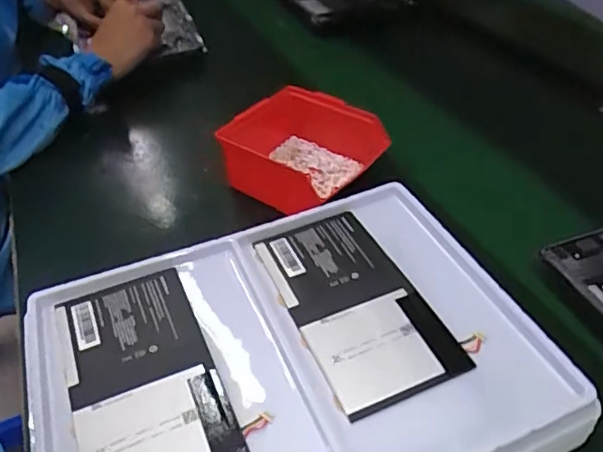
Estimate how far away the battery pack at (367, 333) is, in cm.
40.1
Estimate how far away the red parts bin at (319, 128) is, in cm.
56.2
